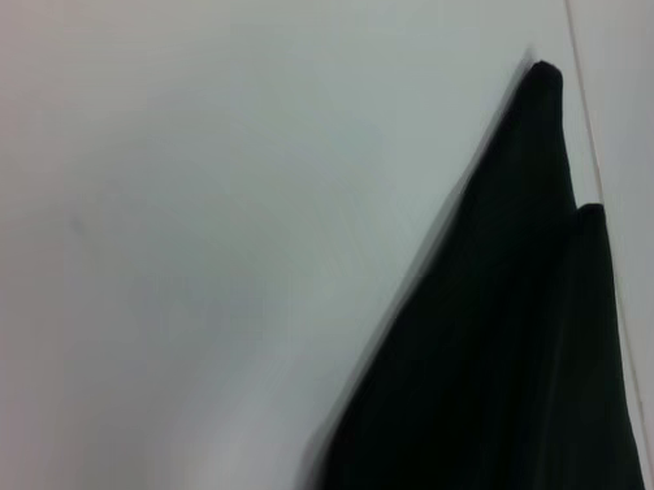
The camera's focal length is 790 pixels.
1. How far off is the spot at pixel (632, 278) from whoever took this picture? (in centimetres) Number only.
45.7
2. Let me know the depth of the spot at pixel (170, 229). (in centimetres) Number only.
14.2
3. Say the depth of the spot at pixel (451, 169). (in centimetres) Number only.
24.8
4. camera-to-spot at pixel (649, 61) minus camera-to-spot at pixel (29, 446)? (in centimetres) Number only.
35.6
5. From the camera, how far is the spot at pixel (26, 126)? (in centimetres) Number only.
11.7
